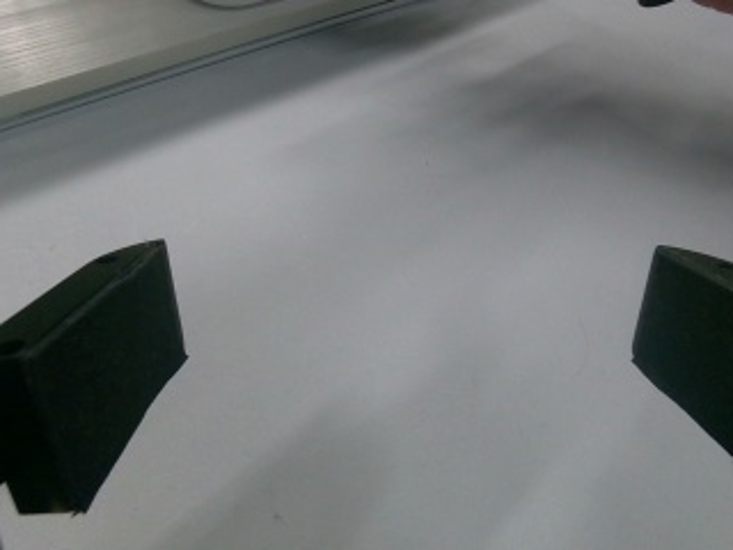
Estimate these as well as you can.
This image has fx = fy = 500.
What distance is the spot at x=292, y=214 from the camera at?
A. 62.1 cm
B. 42.3 cm
C. 19.7 cm
D. 28.8 cm
Answer: C
How much distance separates the camera from the spot at x=644, y=81?
A. 18.7 cm
B. 46.1 cm
C. 11.9 cm
D. 29.4 cm
Answer: D
How far does the spot at x=463, y=427 lie from the point of view of this shot?
A. 8.1 cm
B. 14.7 cm
C. 4.5 cm
Answer: B
